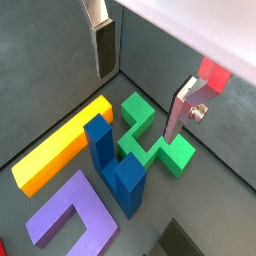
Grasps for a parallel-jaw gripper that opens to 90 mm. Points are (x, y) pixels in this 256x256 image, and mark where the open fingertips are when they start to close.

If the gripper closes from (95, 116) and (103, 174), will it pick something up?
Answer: Yes

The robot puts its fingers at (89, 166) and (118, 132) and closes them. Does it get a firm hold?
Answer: Yes

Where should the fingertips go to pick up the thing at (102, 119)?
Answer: [[93, 171], [122, 139]]

